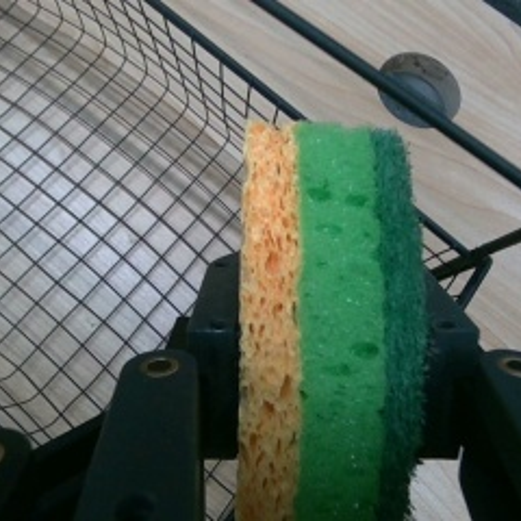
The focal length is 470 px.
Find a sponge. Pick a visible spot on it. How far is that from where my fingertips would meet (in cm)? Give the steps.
Where the fingertips would meet: at (310, 287), depth ≈ 11.2 cm
Sponge: at (333, 289), depth ≈ 6.8 cm
Ahead = object depth - fingertip depth = 6.8 - 11.2 = -4.4 cm
Right of the fingertips ≈ 0.0 cm
Down from the fingertips ≈ -0.2 cm
Distance = sqrt(ahead^2 + right^2 + down^2) = sqrt((-4.4)^2 + 0.0^2 + (-0.2)^2) = 4.4 cm
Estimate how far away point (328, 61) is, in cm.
26.0
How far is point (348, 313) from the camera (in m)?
0.067
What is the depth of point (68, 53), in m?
0.235
